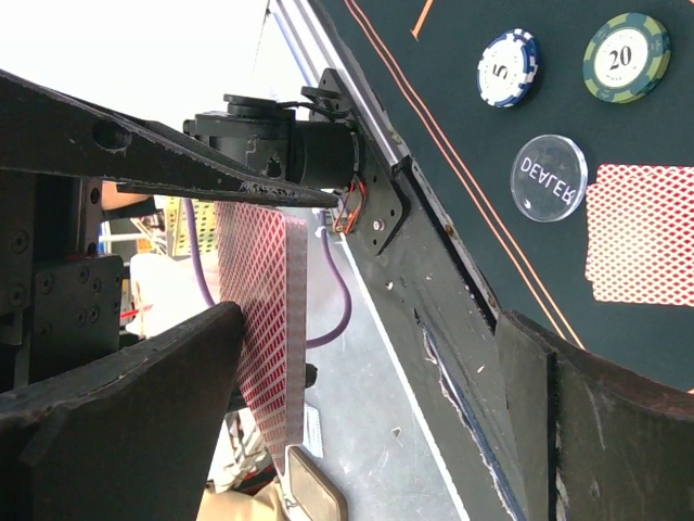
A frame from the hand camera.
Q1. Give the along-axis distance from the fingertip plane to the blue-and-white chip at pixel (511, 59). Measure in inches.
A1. 7.1 inches more.

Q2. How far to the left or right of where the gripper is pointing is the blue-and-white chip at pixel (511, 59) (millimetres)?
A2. 78 millimetres to the right, approximately.

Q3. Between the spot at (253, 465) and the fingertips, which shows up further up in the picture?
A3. The fingertips are further up in the picture.

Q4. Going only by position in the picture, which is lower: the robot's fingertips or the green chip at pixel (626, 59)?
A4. The robot's fingertips are lower in the picture.

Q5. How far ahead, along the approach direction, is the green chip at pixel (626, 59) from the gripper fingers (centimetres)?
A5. Something like 13.3 centimetres.

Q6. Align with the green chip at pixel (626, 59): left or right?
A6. It's right for the green chip at pixel (626, 59).

